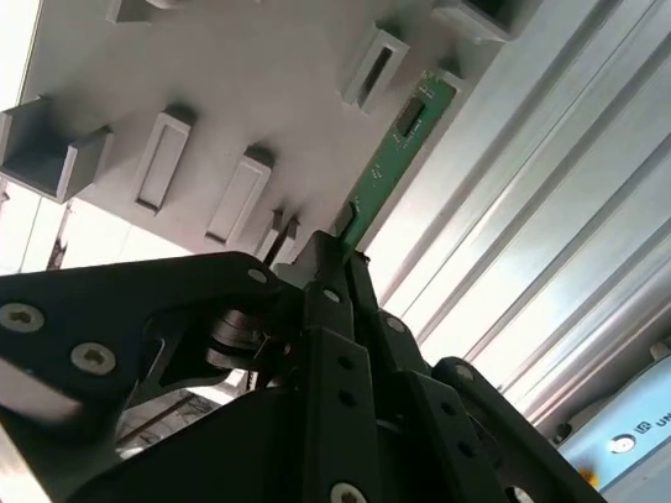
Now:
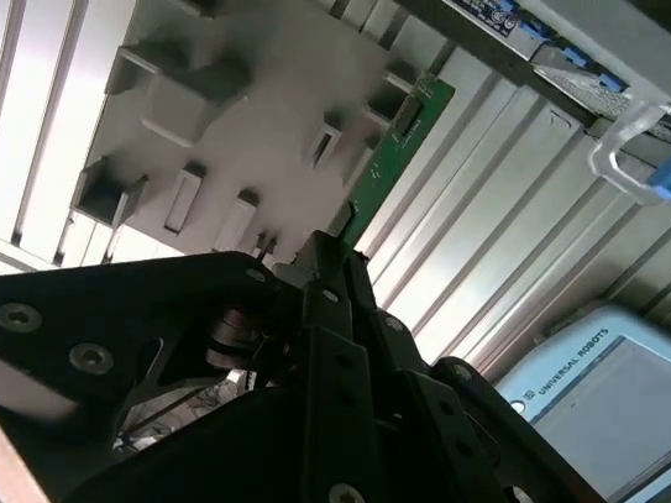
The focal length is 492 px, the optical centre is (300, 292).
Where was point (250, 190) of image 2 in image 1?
[262, 145]
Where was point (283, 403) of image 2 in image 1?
on the gripper
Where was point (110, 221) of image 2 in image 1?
[54, 192]
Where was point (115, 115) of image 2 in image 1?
[58, 29]
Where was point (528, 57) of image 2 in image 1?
out of view
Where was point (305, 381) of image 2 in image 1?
on the gripper
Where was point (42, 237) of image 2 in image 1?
out of view
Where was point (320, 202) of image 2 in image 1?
[365, 161]
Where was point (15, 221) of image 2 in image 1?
out of view
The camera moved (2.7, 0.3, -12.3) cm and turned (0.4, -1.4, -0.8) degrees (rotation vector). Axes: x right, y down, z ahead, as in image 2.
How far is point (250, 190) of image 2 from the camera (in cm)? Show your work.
In image 1: (262, 145)
Lens distortion: small
With the camera's turn undone = (262, 145) rotated by (-0.4, 1.4, 0.8) degrees = (276, 149)
Disparity in y = 149 - 190 = -41 px
Pixels from centre = 149 - 292 = -143 px
Depth = (focal length * move down - pixels from centre * move ahead) / disparity = (492 * 0.3 - (-143) * (-12.3)) / (-41) = (147.6 - 1758.9) / (-41) = -1611.3 / (-41) = 39.3 cm
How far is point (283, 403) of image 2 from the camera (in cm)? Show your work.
In image 1: it moves with the camera, so can't triangulate
Estimated depth: about 8.7 cm
